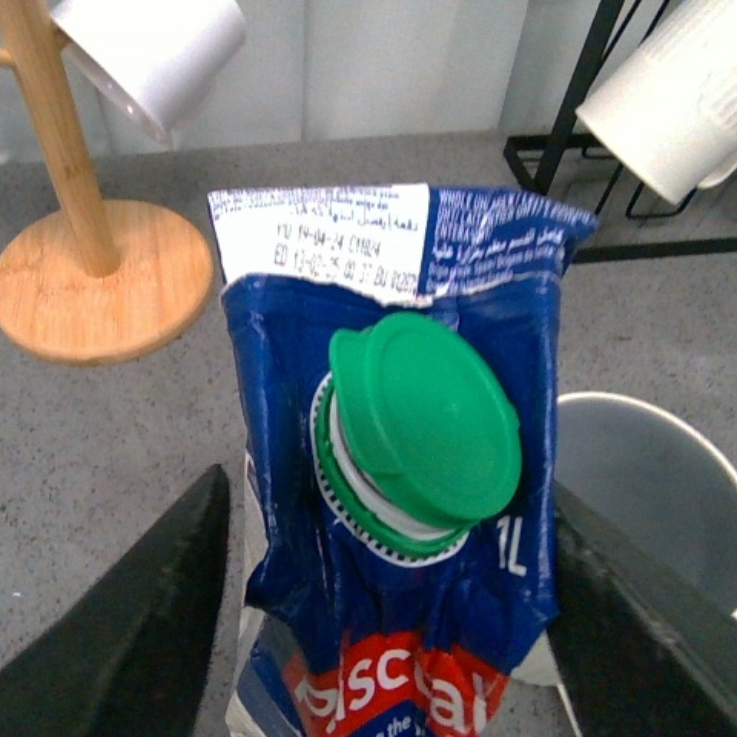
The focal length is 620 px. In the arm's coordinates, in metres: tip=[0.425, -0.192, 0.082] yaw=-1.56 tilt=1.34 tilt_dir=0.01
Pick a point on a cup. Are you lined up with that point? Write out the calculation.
Cup: pixel (710, 88)
Where the gripper would land if lowered straight down: (374, 489)
Gap right in the picture ≈ 0.186 m
Gap up in the picture ≈ 0.256 m
Picture right, in the arm's axes = (cos(yaw), sin(yaw)) = (cos(-1.56), sin(-1.56)) = (0.011, -1.000)
Picture up, in the arm's axes = (-sin(yaw), cos(yaw)) = (1.000, 0.011)
Move = gap right × picture right + gap up × picture up = 0.186 × (0.011, -1.000) + 0.256 × (1.000, 0.011) = (0.258, -0.183) m
New position = tip + move = (0.425, -0.192) + (0.258, -0.183) = (0.683, -0.375) m
Distance to move = √(0.258² + (-0.183)²) = 0.316 m
Lined up (within 0.02 m)? 0.316 ≥ 0.02, so no
